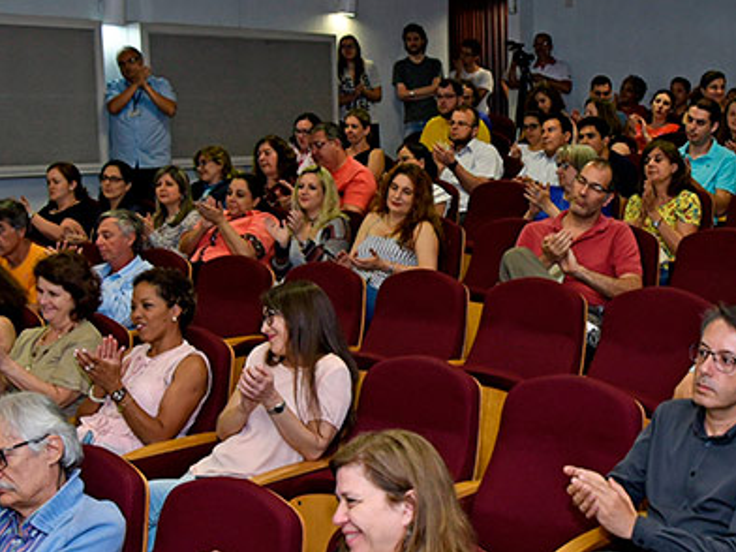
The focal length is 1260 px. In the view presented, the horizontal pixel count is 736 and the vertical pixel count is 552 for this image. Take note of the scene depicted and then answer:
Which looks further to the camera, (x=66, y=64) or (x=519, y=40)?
(x=519, y=40)

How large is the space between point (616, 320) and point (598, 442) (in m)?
1.08

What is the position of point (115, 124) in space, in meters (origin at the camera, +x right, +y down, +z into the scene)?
(-2.06, -1.23, 10.77)

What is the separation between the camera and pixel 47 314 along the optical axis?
14.9 ft

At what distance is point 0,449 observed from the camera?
2.96 meters

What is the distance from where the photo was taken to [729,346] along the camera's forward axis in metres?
2.81

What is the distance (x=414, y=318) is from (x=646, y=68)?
29.4 feet

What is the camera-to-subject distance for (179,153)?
37.0 ft

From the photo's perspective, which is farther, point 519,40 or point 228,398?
point 519,40

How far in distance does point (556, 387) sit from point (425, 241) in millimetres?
2392

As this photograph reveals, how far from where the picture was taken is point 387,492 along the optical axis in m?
2.33

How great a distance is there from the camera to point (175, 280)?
421cm

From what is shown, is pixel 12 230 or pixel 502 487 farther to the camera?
pixel 12 230

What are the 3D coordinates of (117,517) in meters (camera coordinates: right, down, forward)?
(-0.57, 0.56, 2.96)

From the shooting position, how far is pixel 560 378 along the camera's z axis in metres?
3.38

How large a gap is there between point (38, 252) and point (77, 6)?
4.98 m

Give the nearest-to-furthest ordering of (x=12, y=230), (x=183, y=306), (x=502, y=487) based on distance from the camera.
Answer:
(x=502, y=487) → (x=183, y=306) → (x=12, y=230)

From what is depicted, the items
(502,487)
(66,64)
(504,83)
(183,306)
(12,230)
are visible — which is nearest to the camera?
(502,487)

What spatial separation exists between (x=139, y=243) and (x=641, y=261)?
2931 millimetres

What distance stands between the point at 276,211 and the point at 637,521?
478cm

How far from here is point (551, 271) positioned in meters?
5.23

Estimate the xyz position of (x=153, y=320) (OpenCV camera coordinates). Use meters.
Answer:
(-0.70, 0.15, 4.22)

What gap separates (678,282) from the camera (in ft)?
17.7
